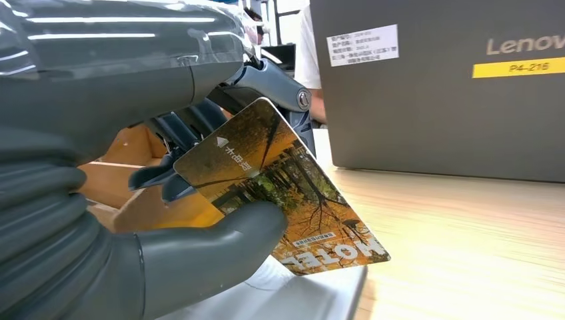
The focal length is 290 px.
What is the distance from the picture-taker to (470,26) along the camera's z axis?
0.662ft

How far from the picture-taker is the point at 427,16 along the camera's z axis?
20.9cm

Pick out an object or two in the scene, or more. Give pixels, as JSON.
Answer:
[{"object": "autumn-forest printed hotel key card", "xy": [280, 191]}, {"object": "flat silver card reader", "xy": [307, 293]}]

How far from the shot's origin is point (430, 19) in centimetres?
21.0

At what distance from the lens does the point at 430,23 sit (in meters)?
0.211
